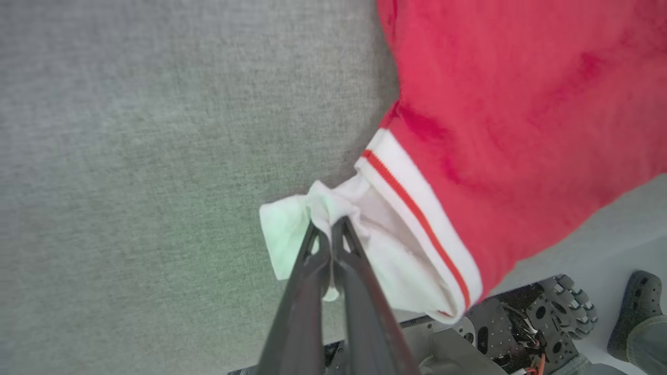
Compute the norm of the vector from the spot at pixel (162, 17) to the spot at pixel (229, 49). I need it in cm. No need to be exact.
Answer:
3 centimeters
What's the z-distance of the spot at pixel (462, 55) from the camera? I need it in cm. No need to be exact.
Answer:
12 centimeters
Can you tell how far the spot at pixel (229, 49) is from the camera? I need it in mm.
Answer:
105 millimeters
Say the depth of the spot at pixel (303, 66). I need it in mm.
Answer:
111 millimeters
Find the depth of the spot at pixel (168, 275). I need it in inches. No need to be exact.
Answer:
5 inches
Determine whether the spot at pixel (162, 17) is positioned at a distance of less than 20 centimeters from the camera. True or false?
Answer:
True
